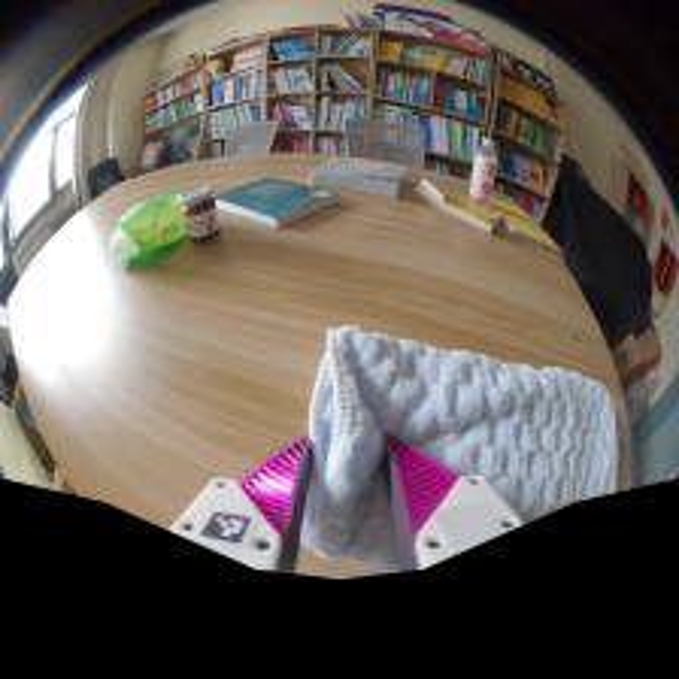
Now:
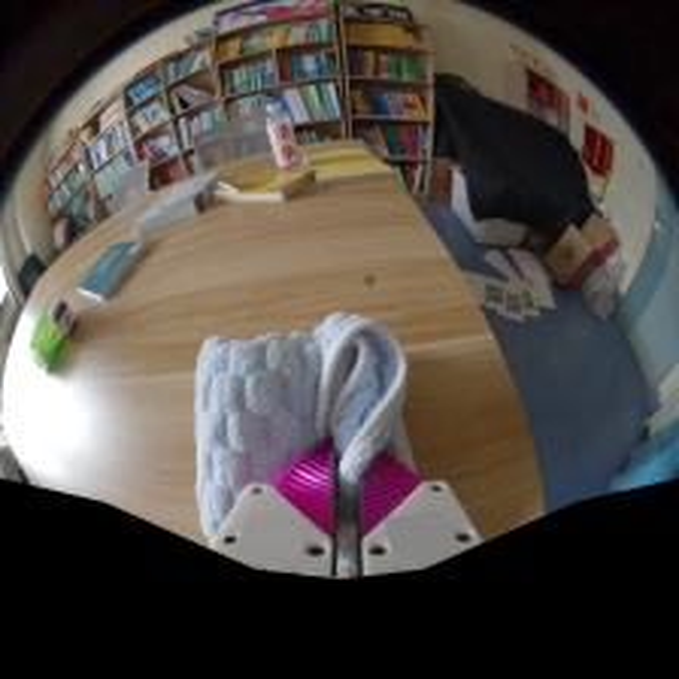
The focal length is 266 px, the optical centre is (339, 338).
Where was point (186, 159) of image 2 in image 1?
[317, 139]
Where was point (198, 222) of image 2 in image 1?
[397, 207]
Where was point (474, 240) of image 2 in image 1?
hidden
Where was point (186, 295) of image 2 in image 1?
[430, 277]
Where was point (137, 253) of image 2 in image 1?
[328, 200]
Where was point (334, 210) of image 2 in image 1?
[533, 264]
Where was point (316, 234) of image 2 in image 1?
[530, 280]
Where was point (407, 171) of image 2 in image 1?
hidden
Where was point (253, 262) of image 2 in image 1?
[491, 279]
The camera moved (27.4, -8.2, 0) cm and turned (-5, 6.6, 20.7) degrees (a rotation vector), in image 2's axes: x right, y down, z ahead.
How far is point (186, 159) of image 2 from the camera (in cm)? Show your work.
Match in image 1: (317, 139)
Lens distortion: too large to triangulate
Depth by eye ≈ 137.0 cm
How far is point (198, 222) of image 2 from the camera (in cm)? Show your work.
Match in image 1: (397, 207)
Lens distortion: too large to triangulate
Depth by eye ≈ 48.7 cm
